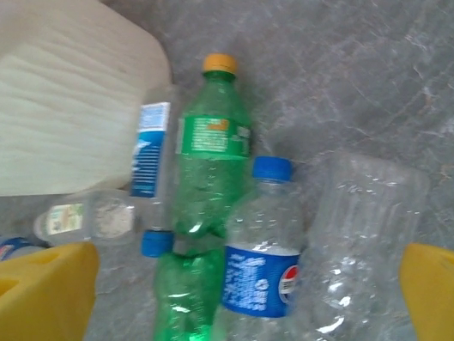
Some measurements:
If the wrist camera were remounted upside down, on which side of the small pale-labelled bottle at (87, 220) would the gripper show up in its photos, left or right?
left
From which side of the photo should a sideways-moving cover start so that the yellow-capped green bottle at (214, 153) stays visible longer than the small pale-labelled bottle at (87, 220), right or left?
left
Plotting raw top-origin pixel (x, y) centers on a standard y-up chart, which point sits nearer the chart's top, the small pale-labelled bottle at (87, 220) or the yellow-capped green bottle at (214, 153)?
the small pale-labelled bottle
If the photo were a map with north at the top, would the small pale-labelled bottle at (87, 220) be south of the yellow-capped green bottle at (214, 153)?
yes
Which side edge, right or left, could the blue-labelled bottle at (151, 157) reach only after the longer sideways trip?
right
